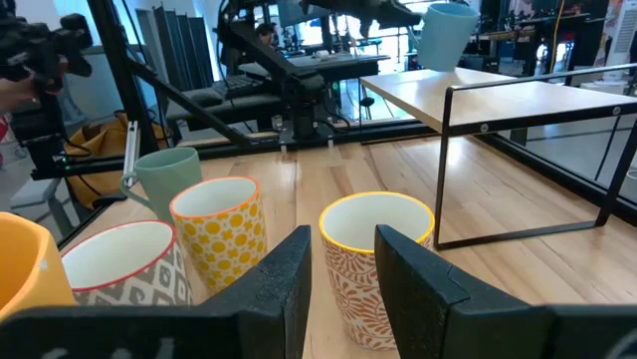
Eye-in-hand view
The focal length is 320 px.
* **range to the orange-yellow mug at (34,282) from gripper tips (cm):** 9
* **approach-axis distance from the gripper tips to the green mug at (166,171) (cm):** 29
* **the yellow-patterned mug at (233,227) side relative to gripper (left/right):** left
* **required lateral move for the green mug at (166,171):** left
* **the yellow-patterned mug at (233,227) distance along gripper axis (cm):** 16
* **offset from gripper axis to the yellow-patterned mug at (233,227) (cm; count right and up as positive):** [-8, -8]
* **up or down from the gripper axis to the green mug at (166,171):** down
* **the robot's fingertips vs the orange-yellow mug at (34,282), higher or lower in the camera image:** higher
